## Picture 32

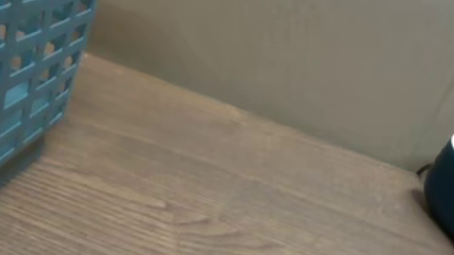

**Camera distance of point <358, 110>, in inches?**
24.3 inches

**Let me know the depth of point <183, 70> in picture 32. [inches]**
25.8 inches

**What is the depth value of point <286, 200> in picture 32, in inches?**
18.5 inches

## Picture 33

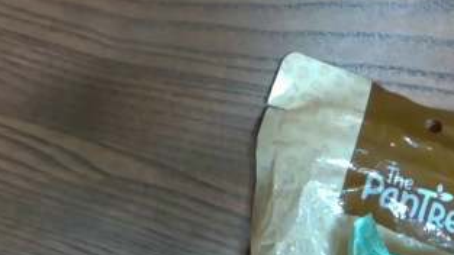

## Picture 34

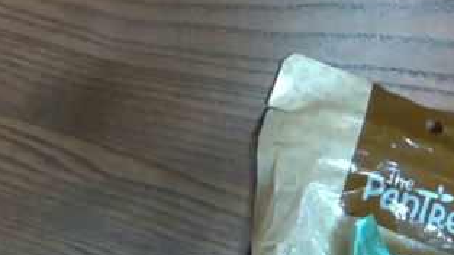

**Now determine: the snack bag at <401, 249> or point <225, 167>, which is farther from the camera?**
point <225, 167>

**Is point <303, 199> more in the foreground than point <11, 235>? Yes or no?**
yes

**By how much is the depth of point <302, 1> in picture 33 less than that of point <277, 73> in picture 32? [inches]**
15.8 inches

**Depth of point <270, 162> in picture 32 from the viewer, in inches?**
20.7 inches

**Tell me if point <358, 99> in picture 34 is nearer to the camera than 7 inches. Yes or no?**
no

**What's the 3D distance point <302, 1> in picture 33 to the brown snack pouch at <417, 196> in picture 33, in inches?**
4.0 inches

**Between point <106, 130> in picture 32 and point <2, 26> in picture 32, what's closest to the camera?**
point <2, 26> in picture 32

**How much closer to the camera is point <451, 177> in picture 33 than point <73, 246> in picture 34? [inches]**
1.3 inches

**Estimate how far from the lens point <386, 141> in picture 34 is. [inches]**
8.3 inches

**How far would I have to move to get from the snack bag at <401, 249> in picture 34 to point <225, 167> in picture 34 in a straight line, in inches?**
3.5 inches

